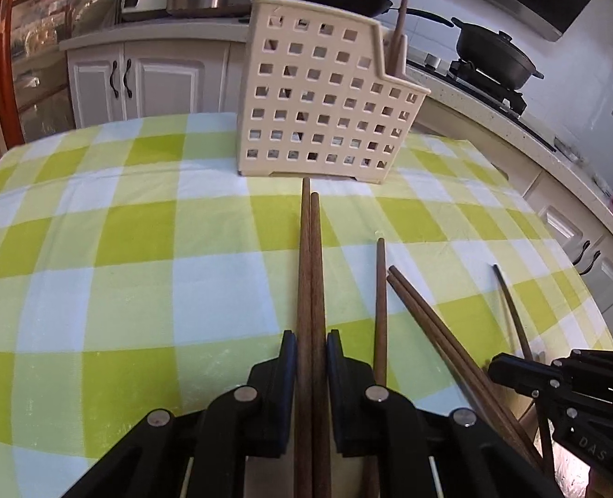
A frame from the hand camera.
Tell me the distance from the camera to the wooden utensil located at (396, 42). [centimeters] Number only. 21.4
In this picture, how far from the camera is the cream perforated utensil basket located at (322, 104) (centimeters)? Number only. 19.5
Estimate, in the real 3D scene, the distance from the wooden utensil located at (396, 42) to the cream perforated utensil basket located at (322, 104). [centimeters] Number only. 12.0
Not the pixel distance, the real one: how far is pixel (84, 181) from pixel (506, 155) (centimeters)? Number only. 67.9
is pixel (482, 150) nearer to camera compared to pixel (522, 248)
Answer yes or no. no
